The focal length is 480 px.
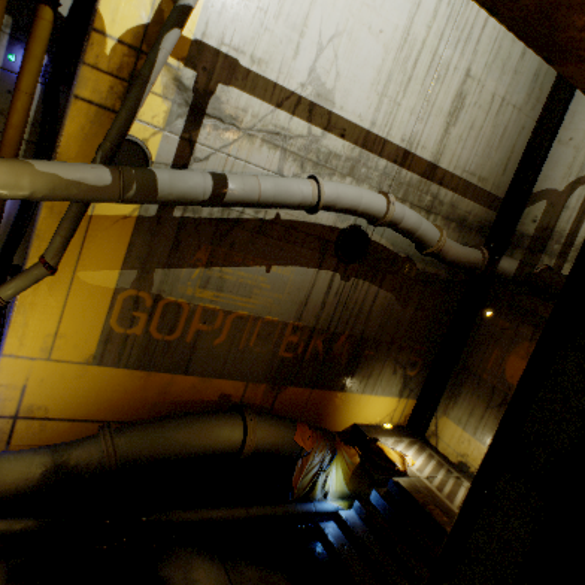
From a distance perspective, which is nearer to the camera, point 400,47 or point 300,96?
point 300,96

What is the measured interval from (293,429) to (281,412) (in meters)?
1.13

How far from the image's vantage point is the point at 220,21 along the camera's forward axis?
7.13 m

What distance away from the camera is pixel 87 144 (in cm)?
689

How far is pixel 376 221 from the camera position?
27.8 ft

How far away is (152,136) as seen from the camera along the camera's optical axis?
23.8 ft

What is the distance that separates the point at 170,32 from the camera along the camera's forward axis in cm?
643

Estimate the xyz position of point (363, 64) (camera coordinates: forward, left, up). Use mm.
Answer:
(8490, -1293, 4131)

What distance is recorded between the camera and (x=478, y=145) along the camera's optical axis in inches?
411

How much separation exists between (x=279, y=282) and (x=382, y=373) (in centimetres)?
392

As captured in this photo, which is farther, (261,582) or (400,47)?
(400,47)

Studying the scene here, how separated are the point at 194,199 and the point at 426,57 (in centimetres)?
562

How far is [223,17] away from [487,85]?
5.94 metres

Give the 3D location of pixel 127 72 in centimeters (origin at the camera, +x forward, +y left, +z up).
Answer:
(680, 239, 320)

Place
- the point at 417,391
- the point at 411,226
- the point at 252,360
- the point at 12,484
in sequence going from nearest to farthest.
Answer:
the point at 12,484 < the point at 411,226 < the point at 252,360 < the point at 417,391

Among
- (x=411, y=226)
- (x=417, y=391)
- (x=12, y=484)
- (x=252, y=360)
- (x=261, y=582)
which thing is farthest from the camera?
(x=417, y=391)

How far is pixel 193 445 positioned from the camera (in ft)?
26.5

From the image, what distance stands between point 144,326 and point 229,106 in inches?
156

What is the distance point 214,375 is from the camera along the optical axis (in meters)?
9.29

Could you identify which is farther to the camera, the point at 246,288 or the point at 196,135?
the point at 246,288

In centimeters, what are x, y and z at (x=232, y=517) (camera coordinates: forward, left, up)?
(844, 104, -388)

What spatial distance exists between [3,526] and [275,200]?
5.87 meters

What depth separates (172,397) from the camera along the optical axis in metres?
9.03
